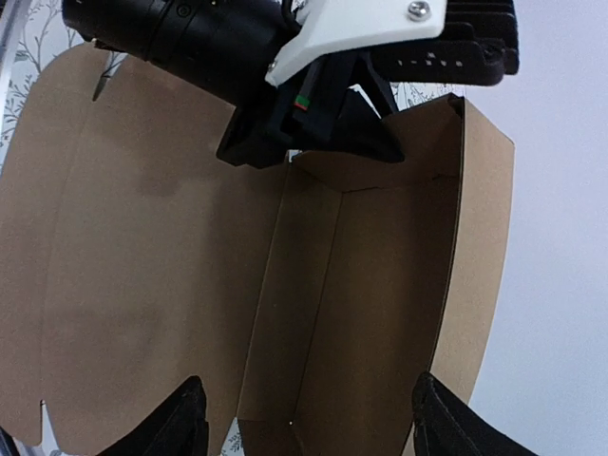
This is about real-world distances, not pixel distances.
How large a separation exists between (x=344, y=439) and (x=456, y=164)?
220 millimetres

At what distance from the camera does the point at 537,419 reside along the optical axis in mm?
442

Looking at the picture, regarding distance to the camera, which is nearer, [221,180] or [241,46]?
[241,46]

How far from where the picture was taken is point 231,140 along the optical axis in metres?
0.157

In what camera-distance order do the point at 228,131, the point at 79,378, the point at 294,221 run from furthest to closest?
the point at 294,221 → the point at 79,378 → the point at 228,131

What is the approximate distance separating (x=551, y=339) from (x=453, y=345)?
51.9 cm

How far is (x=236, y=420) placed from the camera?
0.284 metres

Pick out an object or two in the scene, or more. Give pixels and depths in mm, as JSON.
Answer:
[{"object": "folded channel", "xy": [351, 284], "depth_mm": 274}]

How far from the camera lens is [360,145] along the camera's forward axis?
166mm

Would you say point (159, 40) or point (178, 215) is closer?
point (159, 40)

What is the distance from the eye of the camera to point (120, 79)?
229 millimetres

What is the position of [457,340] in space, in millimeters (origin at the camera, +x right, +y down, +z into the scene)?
(67, 50, 126)

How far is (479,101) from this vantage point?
1.809ft

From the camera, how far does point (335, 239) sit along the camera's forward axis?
31.7 centimetres

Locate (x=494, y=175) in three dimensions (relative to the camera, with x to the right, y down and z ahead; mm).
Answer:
(93, -25, 140)

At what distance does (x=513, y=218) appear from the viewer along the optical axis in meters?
0.515

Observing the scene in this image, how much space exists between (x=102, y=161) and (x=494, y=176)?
27.3 centimetres

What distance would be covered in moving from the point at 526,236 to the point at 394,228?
422 mm
